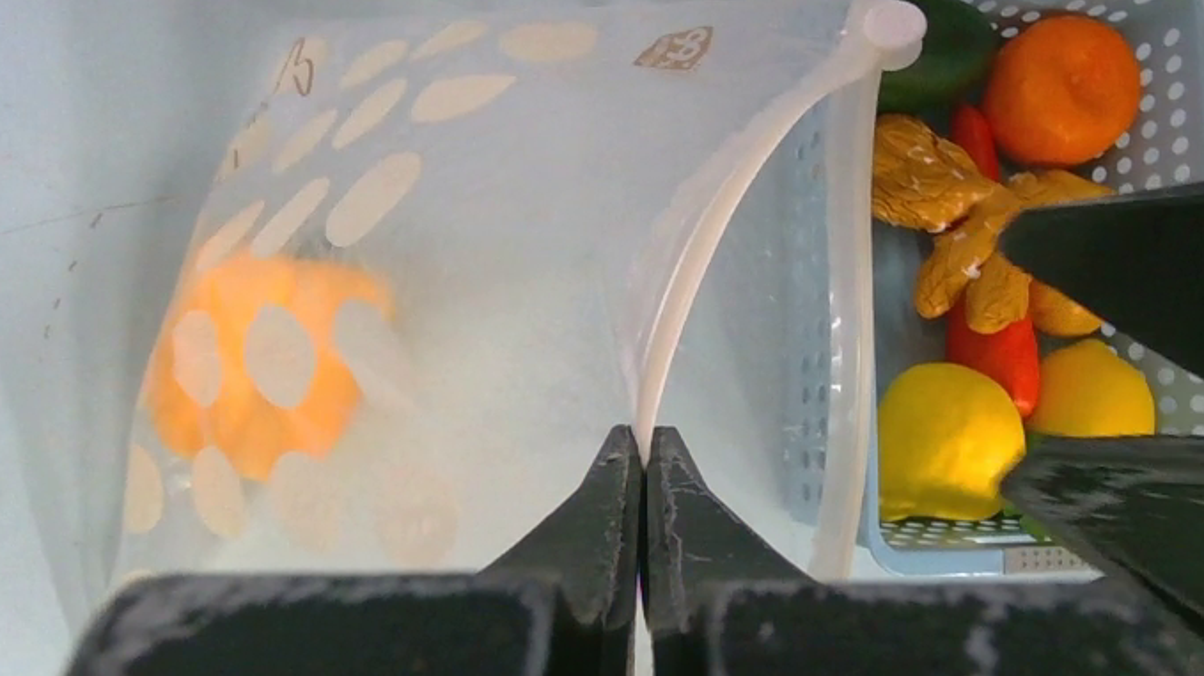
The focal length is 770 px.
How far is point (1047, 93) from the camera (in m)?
0.382
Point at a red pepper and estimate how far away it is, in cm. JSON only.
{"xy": [997, 353], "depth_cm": 36.1}
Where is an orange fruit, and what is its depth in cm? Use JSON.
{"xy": [1061, 87], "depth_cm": 38.5}
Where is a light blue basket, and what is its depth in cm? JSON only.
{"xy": [1187, 57], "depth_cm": 38.9}
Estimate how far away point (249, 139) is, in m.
0.308
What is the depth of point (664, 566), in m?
0.083
